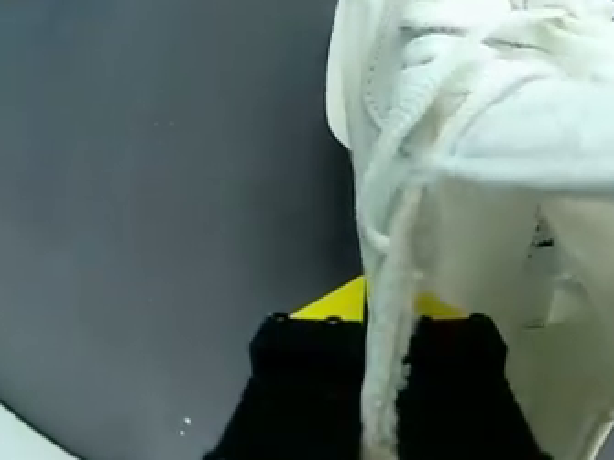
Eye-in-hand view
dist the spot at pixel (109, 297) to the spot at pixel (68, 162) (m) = 0.09
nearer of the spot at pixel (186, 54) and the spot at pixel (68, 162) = spot at pixel (186, 54)
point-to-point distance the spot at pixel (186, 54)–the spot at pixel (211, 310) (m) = 0.13
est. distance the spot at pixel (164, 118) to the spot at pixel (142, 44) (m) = 0.05
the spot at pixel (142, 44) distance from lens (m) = 0.19
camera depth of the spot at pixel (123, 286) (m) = 0.21
